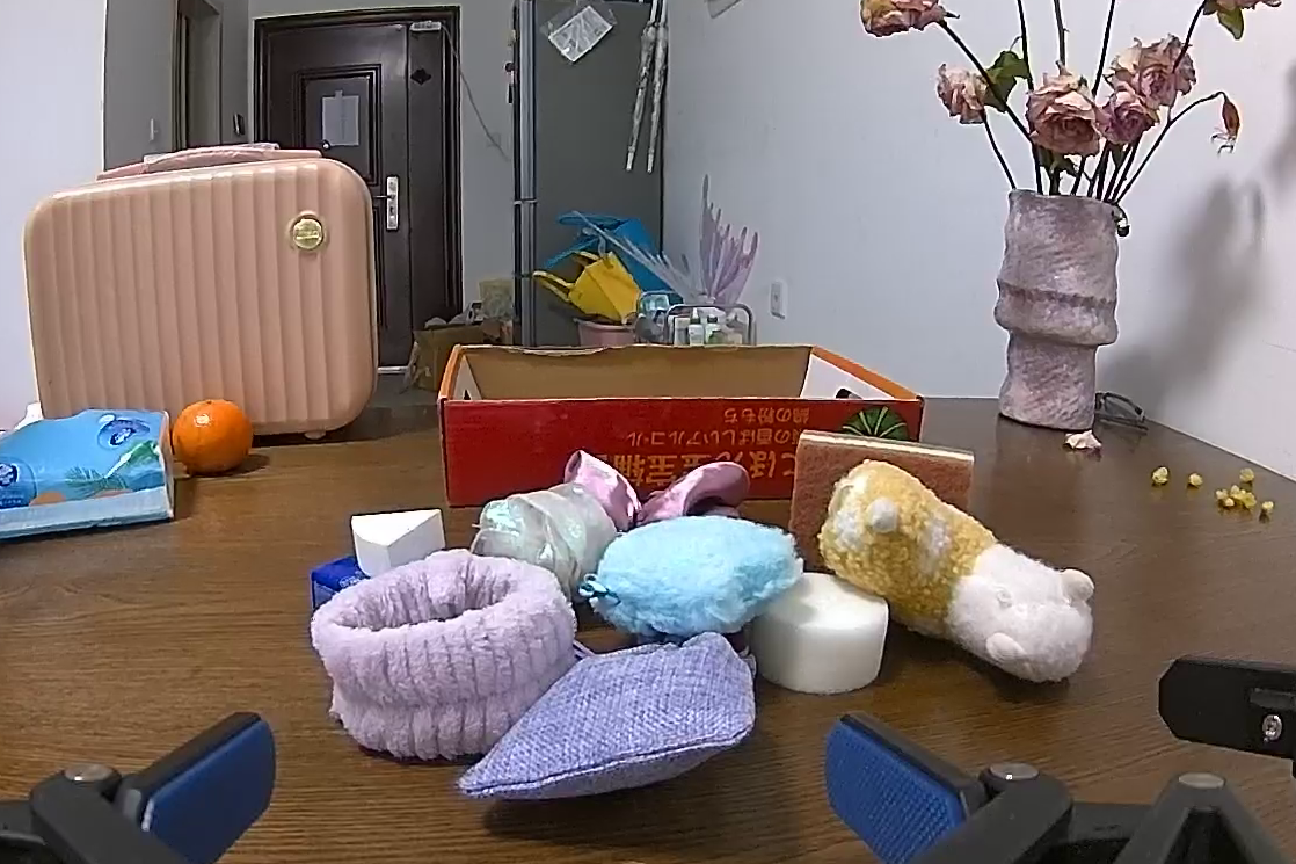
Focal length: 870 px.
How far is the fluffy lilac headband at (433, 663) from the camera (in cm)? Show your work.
Actual size: about 9.5 cm
Edge pixels: (331, 703), (570, 610)
Size in pixels = sqrt((570 - 331)^2 + (703 - 610)^2) = 256 px
Distance from the camera = focal length * actual size / size in pixels = 870 * 9.5 / 256 = 32.3 cm
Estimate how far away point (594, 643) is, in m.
0.395
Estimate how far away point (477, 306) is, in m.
5.042
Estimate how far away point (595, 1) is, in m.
2.911
